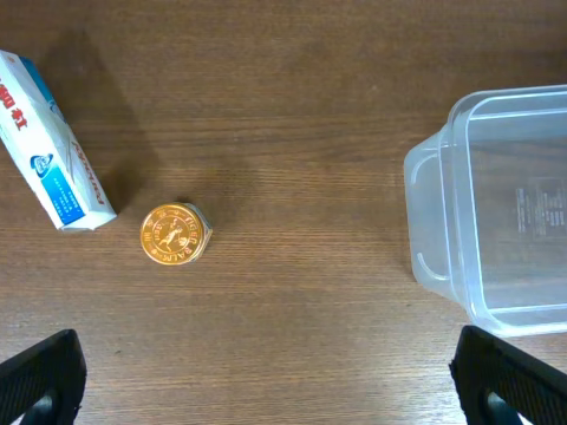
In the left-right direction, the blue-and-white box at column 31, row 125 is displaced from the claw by 15.3 centimetres left.
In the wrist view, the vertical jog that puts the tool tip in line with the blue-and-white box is 1.7 centimetres up.
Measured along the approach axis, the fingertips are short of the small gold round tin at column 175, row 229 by 13.8 centimetres.
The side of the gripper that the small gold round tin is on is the left.
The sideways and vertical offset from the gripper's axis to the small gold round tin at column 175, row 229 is 6.0 centimetres left and 4.1 centimetres down.
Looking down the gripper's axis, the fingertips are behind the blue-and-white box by 16.9 centimetres.
